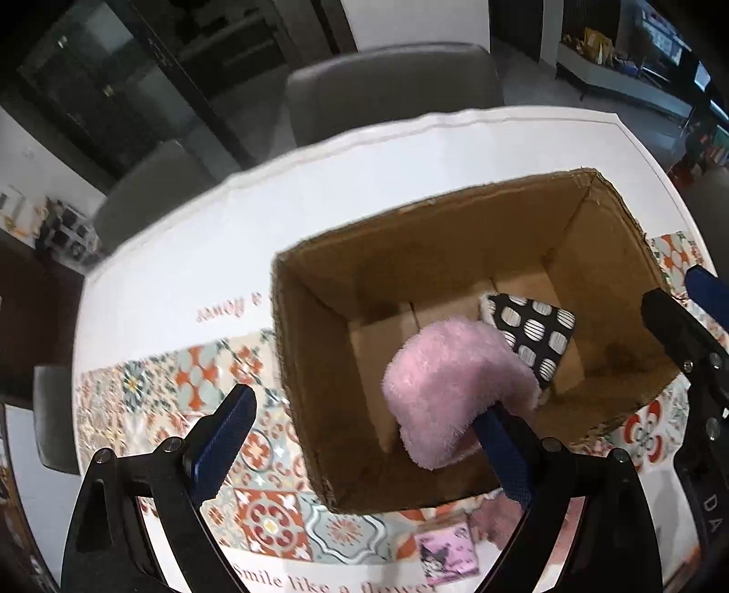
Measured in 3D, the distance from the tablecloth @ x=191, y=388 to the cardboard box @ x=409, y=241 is 34 centimeters.
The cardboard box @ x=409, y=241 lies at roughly 17 centimeters from the camera.
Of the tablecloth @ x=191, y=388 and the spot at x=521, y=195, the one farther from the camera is the tablecloth @ x=191, y=388.
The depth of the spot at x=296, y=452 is 27 centimeters.
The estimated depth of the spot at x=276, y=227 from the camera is 36 centimeters.
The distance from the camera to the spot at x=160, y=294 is 39 centimeters.
